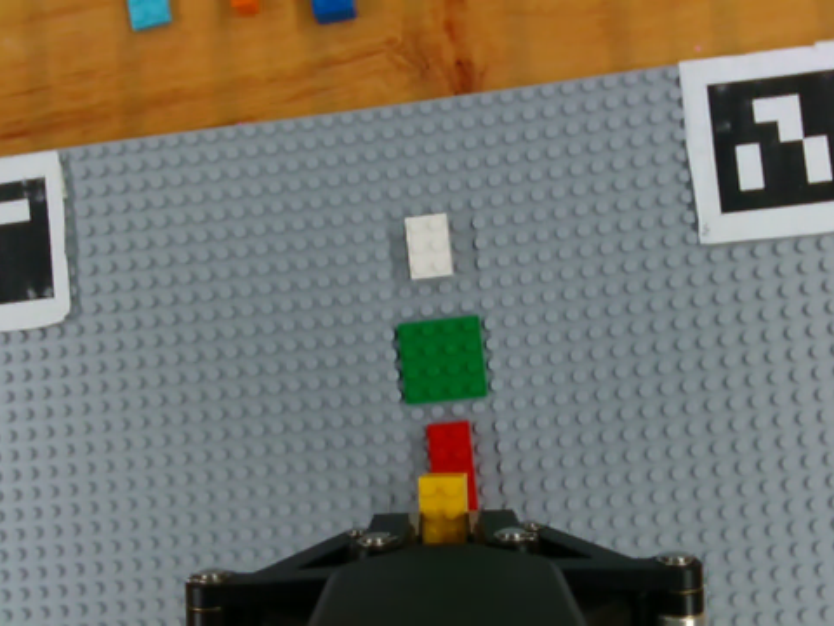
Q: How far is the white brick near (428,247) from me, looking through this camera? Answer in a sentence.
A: The camera is 29.8 cm from the white brick near (428,247).
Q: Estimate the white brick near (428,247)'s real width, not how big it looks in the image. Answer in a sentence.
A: My estimate is 1.6 cm.
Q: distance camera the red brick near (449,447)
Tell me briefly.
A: 29.3 cm.
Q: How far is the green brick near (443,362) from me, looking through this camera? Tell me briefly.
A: About 30.0 cm from the camera.
